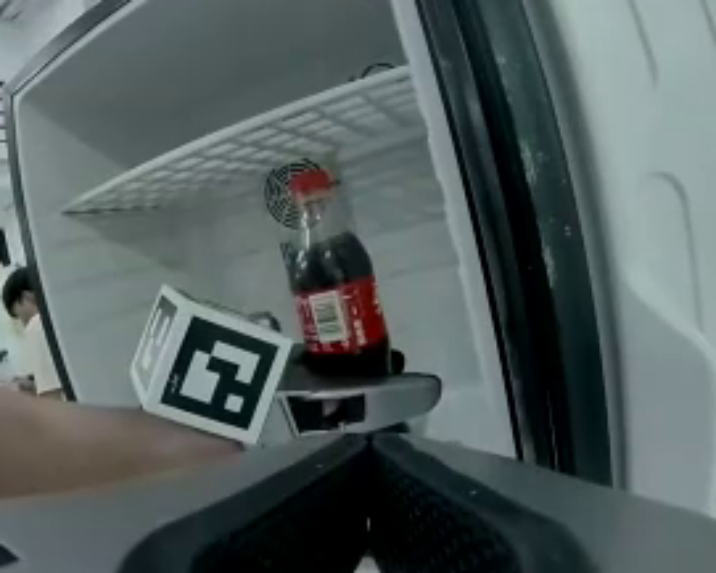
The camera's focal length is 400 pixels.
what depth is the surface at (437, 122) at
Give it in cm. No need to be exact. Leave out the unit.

19

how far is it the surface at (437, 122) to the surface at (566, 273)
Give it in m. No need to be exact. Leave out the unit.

0.10

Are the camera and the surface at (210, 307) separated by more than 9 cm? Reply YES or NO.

YES

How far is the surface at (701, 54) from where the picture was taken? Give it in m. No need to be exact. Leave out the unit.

0.14

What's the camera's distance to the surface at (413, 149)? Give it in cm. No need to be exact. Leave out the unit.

40

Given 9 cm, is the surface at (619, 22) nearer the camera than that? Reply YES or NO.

NO

